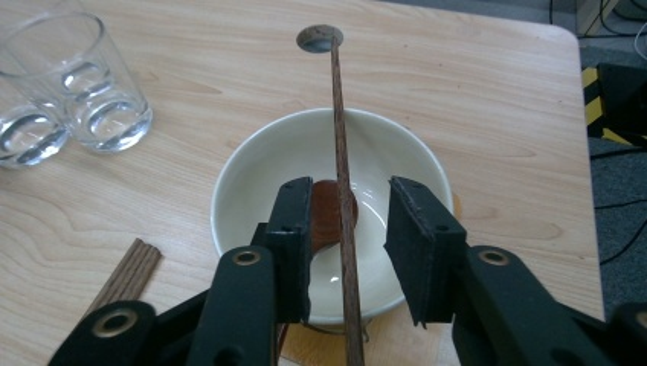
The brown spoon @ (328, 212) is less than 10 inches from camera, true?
Yes
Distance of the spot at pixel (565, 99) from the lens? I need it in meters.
0.285 meters
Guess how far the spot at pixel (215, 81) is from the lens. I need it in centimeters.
32.0 centimeters
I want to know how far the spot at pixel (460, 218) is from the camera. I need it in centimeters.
23.0 centimeters
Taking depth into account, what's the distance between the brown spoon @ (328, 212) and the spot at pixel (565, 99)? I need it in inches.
9.4 inches
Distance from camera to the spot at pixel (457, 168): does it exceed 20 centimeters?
Yes
